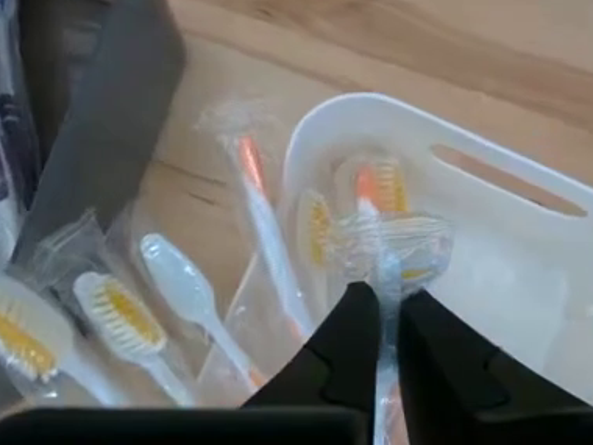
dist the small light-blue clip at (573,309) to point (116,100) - not found
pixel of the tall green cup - no tall green cup in view
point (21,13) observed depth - 249 millimetres
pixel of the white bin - (573,295)
